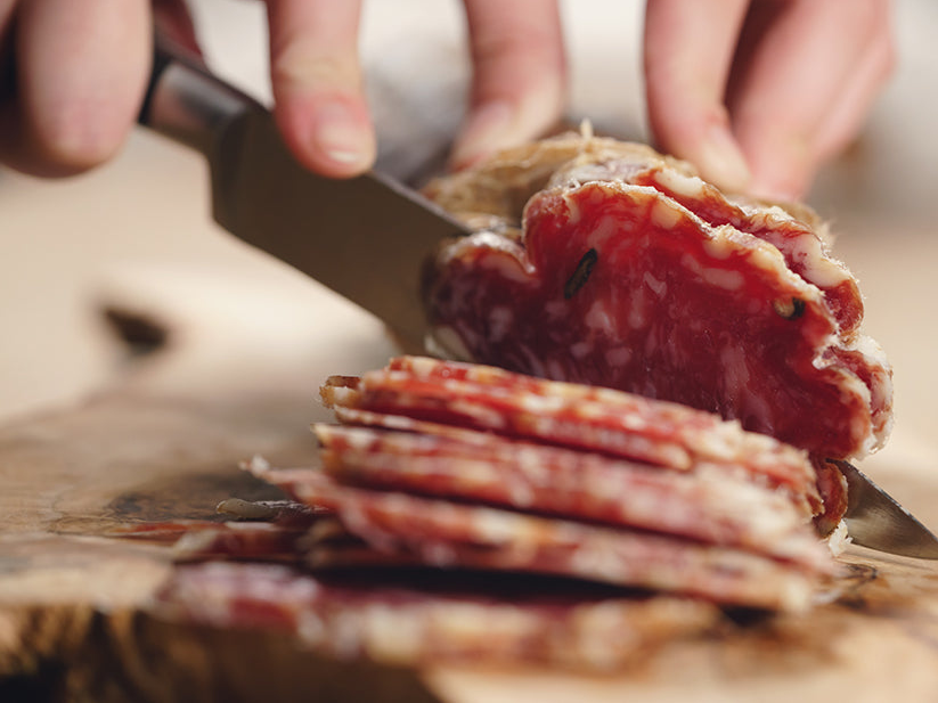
closer one? the salami slice at pixel (563,544) / the whole salami chunk
Reply in plain English. The salami slice is closest.
The salami slice at pixel (563,544), length end to end? Reply in plain English. It's about 72 mm long.
